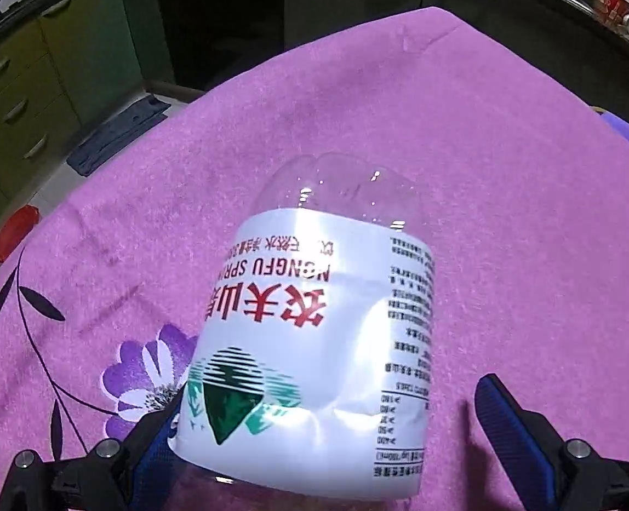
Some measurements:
**Question:** Depth to the pink tablecloth at (538, 235), please.
**Answer:** 15.7 centimetres

**Question:** Need depth of the surface at (476, 226) from the camera.
**Answer:** 15.7 centimetres

**Question:** what depth is the surface at (440, 43) at
**Answer:** 25.1 centimetres

**Question:** Am I right that the surface at (548, 359) is closer to the camera than the surface at (533, 457), or not? Write 1 for yes and 0 for no.
**Answer:** 0

**Question:** I need to know: is the surface at (304, 337) over 4 centimetres from the camera? Write 1 for yes and 0 for no.
**Answer:** 1

